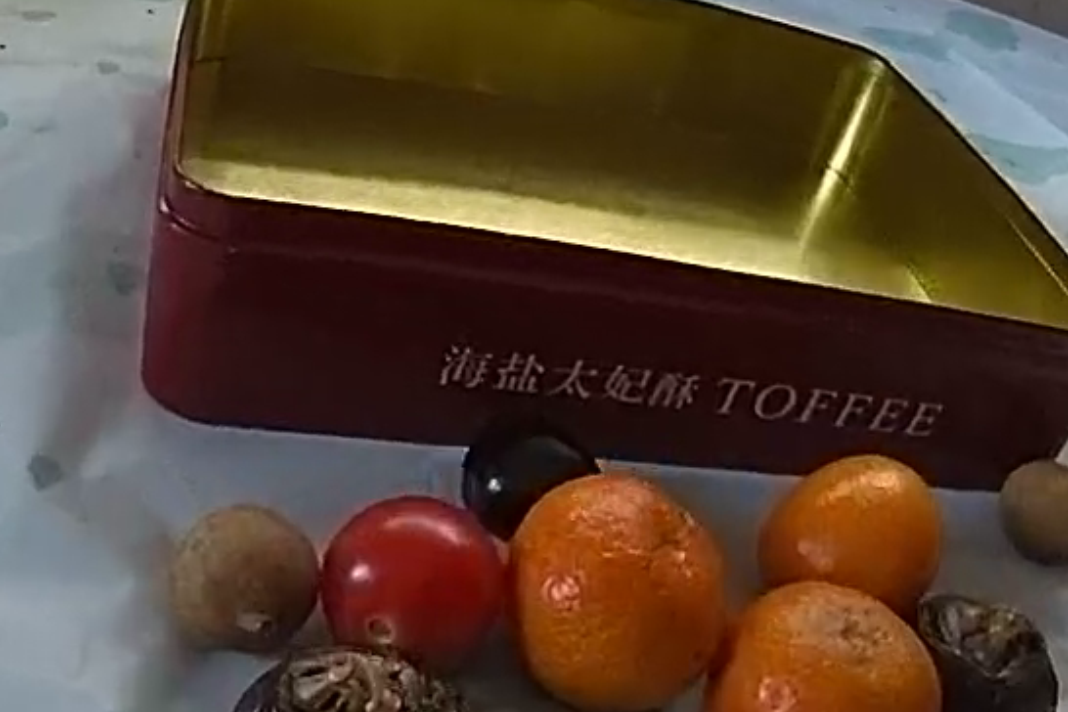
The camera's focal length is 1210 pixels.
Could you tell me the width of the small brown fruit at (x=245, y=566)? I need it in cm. 2.4 cm
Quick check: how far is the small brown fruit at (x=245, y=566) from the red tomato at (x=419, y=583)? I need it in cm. 2.8 cm
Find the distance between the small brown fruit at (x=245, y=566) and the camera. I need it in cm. 18.9 cm
